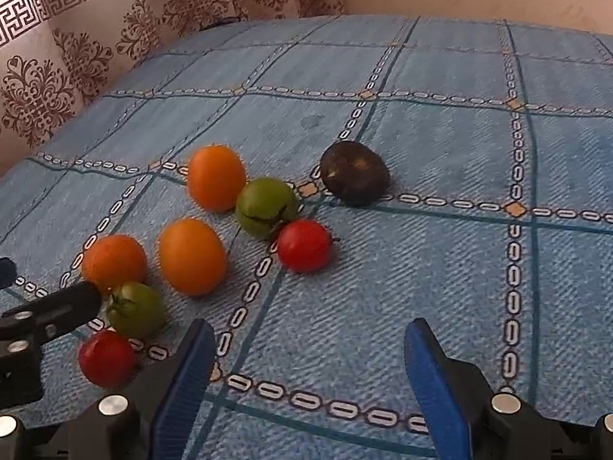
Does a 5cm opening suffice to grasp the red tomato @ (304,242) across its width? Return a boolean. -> True
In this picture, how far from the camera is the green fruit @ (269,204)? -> 20.8cm
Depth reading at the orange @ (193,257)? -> 18.9cm
